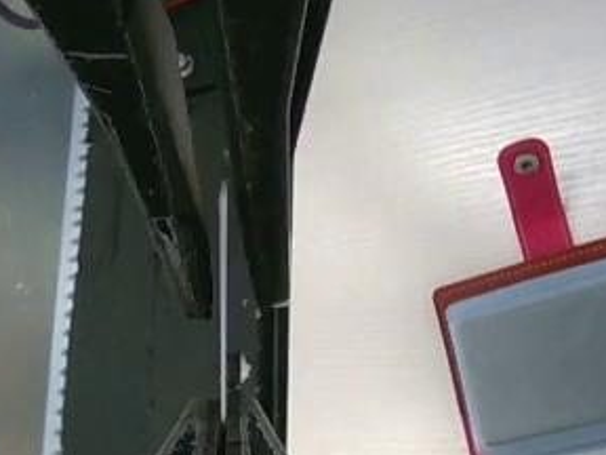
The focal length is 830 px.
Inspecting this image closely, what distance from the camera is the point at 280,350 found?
39.5cm

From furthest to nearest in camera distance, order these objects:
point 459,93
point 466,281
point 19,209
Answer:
point 19,209 > point 459,93 > point 466,281

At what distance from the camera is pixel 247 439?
4.61 inches

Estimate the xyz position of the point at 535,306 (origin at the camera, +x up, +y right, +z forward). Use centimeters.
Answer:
(-3.3, 9.5, 34.5)

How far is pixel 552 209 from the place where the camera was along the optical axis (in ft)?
1.19

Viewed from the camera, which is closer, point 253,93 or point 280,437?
point 253,93

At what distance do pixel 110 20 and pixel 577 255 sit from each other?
0.911 ft

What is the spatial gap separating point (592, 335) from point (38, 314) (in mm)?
293

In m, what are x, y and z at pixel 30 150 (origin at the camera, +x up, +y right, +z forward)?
(0.047, -0.168, 0.505)

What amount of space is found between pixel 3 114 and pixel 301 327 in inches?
10.35

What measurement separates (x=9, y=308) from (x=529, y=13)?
31.9 centimetres

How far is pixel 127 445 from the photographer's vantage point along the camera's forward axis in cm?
40.4

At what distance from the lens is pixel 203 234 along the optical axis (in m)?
0.15

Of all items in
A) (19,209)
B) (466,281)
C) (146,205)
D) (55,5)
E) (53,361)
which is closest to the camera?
(55,5)

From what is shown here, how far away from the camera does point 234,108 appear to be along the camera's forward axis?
125 mm

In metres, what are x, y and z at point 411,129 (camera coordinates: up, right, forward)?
(0.047, 0.052, 0.410)

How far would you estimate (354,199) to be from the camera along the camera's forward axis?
409 mm

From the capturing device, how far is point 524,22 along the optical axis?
407 mm

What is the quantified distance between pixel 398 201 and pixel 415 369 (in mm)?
83

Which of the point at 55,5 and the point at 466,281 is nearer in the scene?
the point at 55,5

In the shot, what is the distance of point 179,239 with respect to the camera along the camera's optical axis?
138 mm

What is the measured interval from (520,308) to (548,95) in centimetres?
10.4
